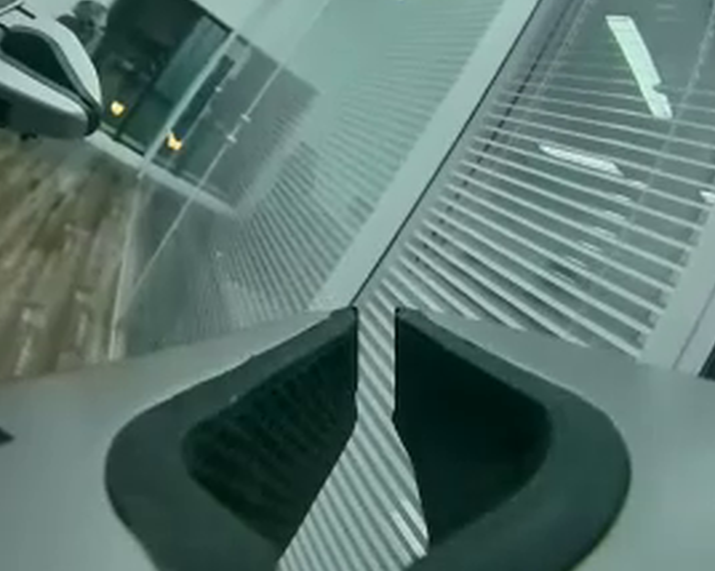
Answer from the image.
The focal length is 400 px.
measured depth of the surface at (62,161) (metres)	3.01
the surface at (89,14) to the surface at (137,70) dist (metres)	1.32
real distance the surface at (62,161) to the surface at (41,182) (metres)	0.58
